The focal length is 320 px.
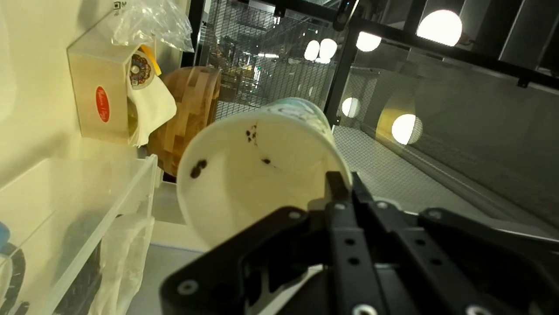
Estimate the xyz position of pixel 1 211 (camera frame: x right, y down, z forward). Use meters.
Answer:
(-0.263, 0.050, 0.301)

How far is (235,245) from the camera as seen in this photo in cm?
10.1

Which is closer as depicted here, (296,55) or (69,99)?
(69,99)

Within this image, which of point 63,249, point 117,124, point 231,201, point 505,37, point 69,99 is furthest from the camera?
point 505,37

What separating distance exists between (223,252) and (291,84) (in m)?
1.058

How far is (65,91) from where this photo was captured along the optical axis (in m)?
0.380

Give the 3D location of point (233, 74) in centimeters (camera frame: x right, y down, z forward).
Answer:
(-16.3, -28.7, 108.5)

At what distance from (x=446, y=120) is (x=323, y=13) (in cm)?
225.3

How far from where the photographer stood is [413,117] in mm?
1897

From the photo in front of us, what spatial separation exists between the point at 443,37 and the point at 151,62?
1917 mm

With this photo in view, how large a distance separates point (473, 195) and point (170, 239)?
198.5 centimetres

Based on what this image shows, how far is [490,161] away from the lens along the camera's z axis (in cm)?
231.4

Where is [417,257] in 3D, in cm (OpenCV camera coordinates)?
(3.8, 2.7, 9.0)

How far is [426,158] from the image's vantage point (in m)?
2.671

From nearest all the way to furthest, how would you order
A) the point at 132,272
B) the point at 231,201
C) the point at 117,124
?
the point at 231,201 → the point at 117,124 → the point at 132,272

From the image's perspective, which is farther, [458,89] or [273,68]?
[458,89]

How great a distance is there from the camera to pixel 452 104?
2.759 m

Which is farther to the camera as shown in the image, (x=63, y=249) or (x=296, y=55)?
(x=296, y=55)

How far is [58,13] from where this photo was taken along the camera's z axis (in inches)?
13.04

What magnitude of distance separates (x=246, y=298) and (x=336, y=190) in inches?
2.64

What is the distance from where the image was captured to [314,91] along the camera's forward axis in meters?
1.127

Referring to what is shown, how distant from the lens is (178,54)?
983mm

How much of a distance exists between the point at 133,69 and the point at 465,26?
2.698m
